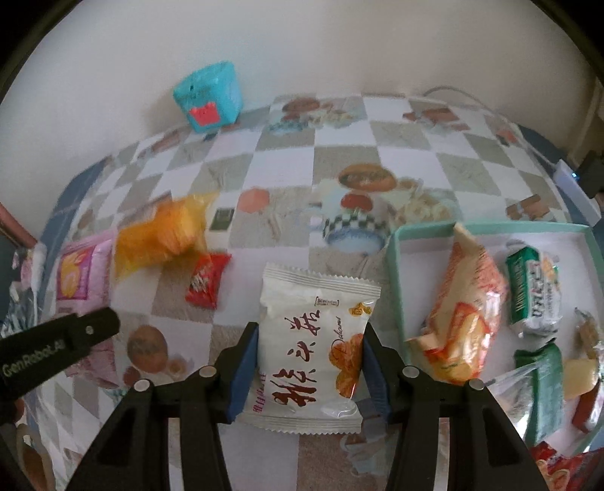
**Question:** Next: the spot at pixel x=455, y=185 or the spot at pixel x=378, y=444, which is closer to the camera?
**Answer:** the spot at pixel x=378, y=444

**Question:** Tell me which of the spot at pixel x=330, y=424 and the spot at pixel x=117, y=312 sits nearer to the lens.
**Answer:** the spot at pixel x=330, y=424

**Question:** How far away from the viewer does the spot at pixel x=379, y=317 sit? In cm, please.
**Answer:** approx. 14 cm

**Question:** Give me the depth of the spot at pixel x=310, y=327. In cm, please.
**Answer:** approx. 10 cm

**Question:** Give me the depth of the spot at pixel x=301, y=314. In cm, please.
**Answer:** approx. 11 cm

